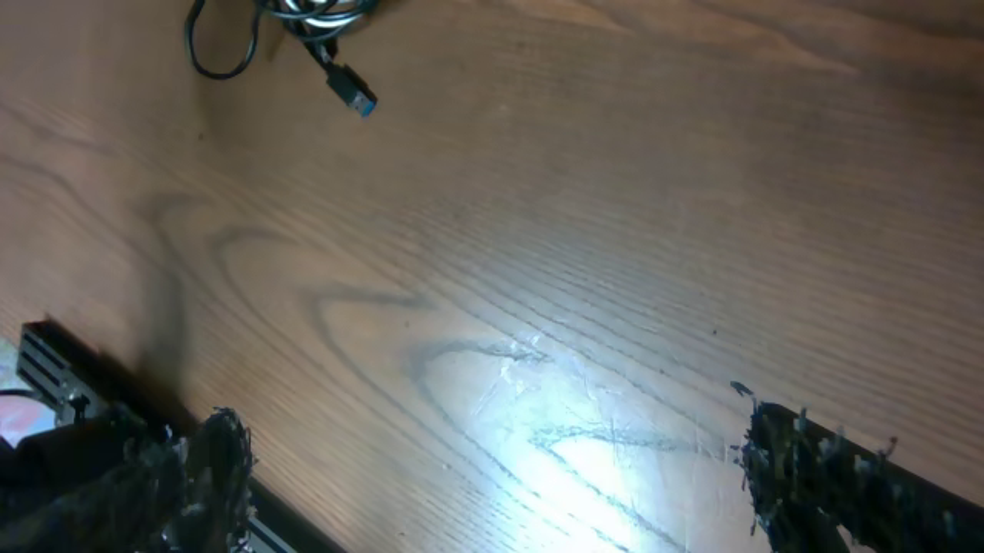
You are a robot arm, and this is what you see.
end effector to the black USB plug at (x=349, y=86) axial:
0.278 m.
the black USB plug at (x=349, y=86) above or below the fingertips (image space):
Above.
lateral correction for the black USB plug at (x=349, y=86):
Left.
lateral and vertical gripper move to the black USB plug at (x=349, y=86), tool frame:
Left: 0.093 m, up: 0.048 m.
